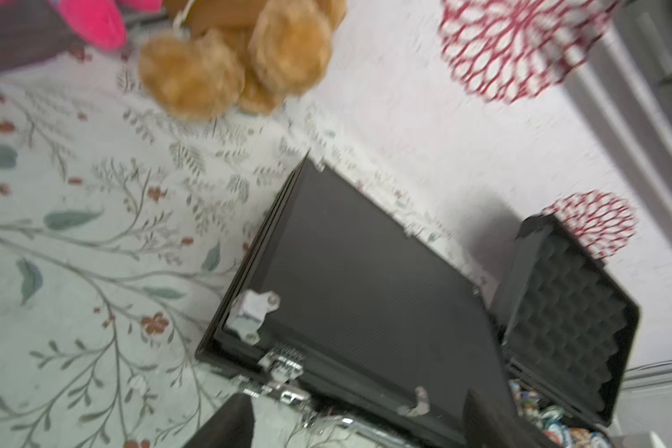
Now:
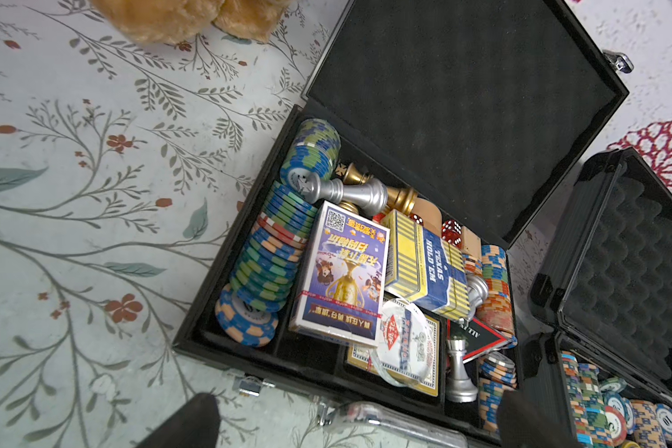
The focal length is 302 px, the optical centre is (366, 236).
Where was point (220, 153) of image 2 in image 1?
[231, 204]
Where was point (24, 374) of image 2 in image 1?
[81, 369]
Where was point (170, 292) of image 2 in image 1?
[189, 312]
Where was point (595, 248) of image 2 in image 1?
[532, 292]
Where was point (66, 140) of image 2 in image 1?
[117, 190]
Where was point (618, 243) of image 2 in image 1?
[551, 288]
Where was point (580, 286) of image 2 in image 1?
[520, 324]
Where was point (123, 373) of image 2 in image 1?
[152, 374]
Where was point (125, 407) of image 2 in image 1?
[152, 401]
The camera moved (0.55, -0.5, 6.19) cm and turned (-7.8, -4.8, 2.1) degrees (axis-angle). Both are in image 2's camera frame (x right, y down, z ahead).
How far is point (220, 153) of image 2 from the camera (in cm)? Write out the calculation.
In image 1: (231, 204)
Lens distortion: small
Corrected for the turn = (231, 204) rotated by (7.8, 4.8, -2.1) degrees = (256, 168)
Shift in x = 256 - 220 = 36 px
Pixels from centre = 256 - 366 = -110 px
Depth = (focal length * move right - pixels from centre * move ahead) / shift = (302 * 0.55 - (-110) * 6.19) / 36 = (166.1 - (-680.9)) / 36 = 847 / 36 = 23.5 cm
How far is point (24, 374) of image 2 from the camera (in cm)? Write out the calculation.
In image 1: (81, 369)
Lens distortion: small, but non-square pixels can throw off triangulation
Depth by eye ≈ 13.5 cm
